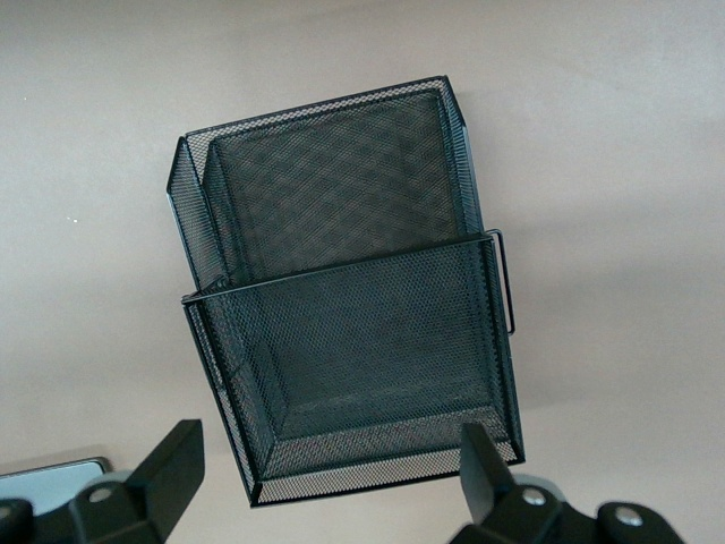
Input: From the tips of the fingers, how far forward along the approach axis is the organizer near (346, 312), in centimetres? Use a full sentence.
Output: Ignoring sideways offset, the organizer is ahead of the fingertips along the tool axis by 33.4 centimeters.
